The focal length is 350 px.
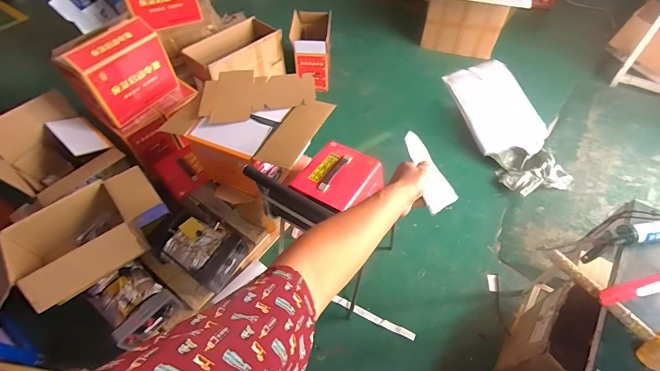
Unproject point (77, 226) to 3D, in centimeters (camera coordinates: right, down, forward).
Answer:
(-93.2, 15.3, 130.5)

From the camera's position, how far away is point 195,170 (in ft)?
5.32

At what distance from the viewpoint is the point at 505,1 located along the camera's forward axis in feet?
7.30

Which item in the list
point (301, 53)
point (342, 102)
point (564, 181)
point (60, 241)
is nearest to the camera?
point (60, 241)

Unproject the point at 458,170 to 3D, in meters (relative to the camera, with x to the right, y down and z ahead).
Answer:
(0.747, -0.087, 1.998)

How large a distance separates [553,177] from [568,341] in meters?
0.93

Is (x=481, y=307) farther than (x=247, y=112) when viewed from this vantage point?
Yes

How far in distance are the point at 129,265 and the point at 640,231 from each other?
165.2cm

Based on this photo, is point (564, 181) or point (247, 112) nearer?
point (247, 112)

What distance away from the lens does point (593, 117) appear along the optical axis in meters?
2.20

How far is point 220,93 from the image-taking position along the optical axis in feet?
4.68

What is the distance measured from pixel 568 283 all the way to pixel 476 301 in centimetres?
53.8

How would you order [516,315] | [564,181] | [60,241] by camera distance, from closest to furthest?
[60,241] → [516,315] → [564,181]

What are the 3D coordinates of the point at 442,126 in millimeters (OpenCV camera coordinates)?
(700, -364, 2149)

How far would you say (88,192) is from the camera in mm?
1274

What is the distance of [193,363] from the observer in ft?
0.69

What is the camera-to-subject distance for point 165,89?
5.606ft

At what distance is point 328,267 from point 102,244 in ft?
3.42

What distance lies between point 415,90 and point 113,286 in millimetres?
2094

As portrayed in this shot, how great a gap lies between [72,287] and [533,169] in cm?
210.5

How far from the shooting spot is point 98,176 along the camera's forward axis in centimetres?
143.9

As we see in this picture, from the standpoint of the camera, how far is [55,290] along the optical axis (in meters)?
1.05

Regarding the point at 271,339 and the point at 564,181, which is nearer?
the point at 271,339
